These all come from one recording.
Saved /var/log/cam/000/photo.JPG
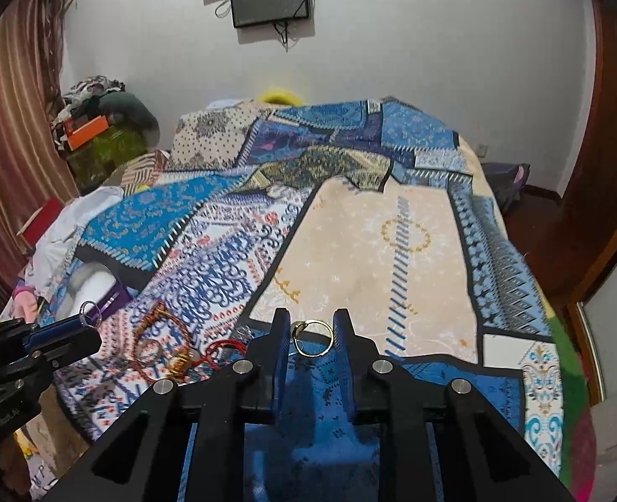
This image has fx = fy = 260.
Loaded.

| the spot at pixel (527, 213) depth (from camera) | 1.231 m. |
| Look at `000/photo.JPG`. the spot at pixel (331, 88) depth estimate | 1.205 m. |
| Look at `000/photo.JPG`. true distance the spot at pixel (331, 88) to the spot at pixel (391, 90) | 0.326 m. |
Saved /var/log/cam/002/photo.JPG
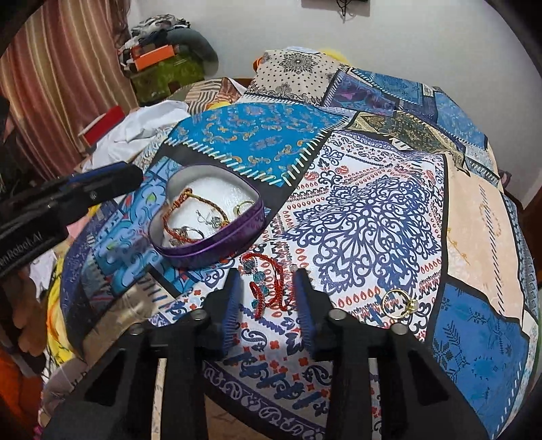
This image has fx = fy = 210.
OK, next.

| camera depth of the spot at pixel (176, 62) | 1.052 m. |
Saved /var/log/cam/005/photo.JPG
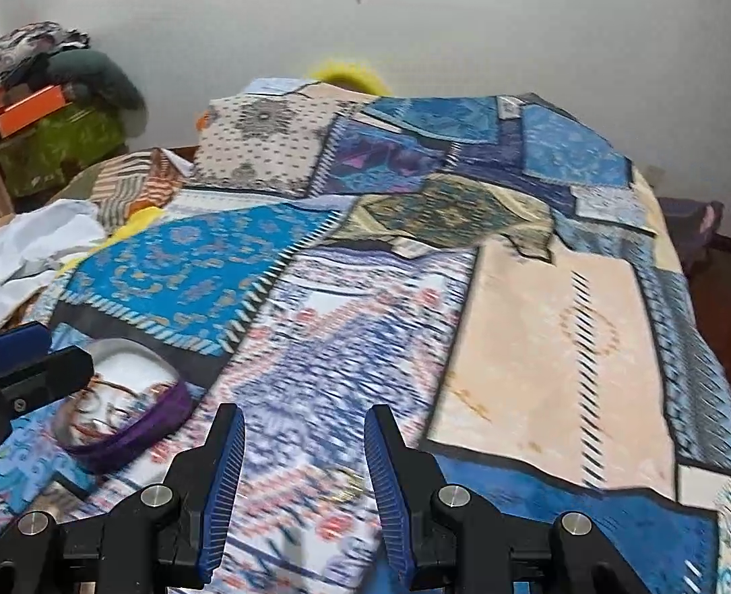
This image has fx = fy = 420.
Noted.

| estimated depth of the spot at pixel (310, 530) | 0.166 m. |
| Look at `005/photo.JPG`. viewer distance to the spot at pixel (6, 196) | 1.260 m. |
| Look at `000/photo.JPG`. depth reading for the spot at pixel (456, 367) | 0.133 m. |
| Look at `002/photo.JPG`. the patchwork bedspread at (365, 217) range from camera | 0.139 m. |
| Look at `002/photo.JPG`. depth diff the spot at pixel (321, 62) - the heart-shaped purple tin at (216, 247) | 0.289 m. |
